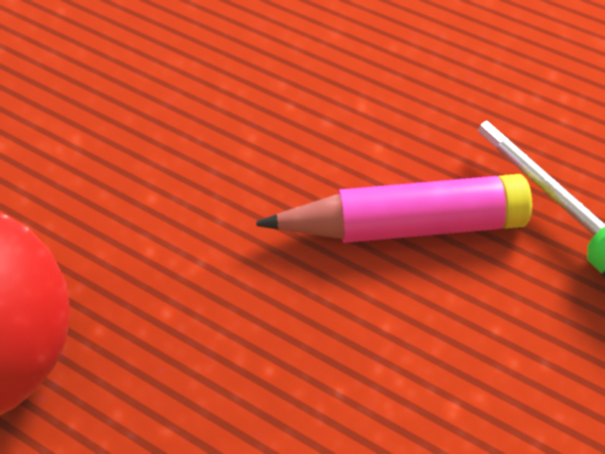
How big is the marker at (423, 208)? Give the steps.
Actual span ≈ 9.1 cm
Opposite edges: (256, 223), (531, 199)
Apparent span = √((531 − 256)² + (223 − 199)²) = 276 px
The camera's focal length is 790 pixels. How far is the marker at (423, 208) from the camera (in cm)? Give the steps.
Depth = focal length × actual span / apparent span = 790 × 9.1 / 276 = 26.0 cm
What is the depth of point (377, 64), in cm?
31.7
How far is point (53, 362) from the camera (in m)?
0.23
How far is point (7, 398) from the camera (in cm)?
21.5
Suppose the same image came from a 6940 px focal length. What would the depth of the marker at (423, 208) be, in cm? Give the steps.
Depth = focal length × actual span / apparent span = 6940 × 9.1 / 276 = 228.8 cm
